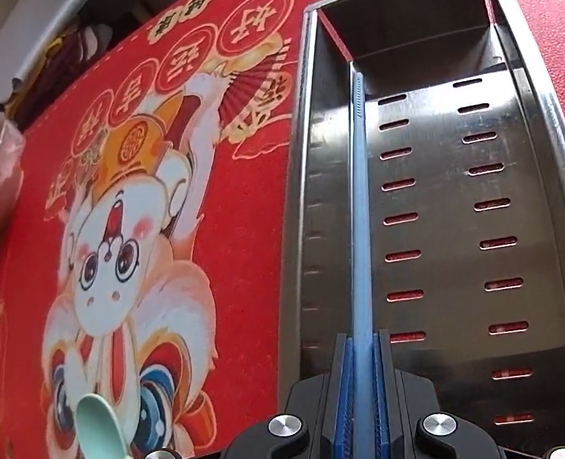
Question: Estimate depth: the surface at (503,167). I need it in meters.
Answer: about 0.139 meters

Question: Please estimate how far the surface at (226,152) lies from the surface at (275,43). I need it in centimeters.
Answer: about 8.7 centimeters

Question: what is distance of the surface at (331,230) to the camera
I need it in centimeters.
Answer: about 14.8 centimeters

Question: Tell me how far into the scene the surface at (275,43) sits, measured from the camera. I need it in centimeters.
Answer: about 25.4 centimeters

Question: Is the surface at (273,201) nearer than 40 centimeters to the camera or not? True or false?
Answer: true

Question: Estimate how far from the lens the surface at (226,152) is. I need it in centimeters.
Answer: about 23.4 centimeters

